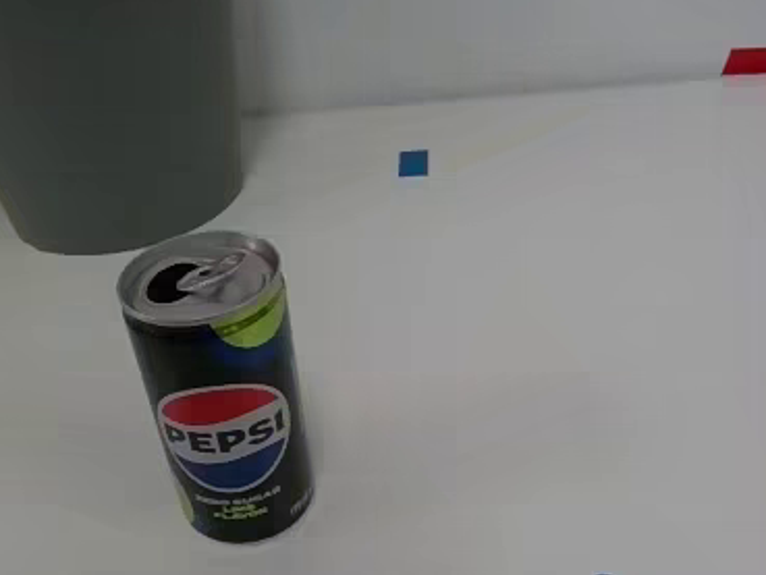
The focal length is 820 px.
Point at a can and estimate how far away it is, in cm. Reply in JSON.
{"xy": [219, 387], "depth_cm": 25.1}
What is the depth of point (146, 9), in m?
0.403
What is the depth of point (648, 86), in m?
0.581
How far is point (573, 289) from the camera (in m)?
0.398
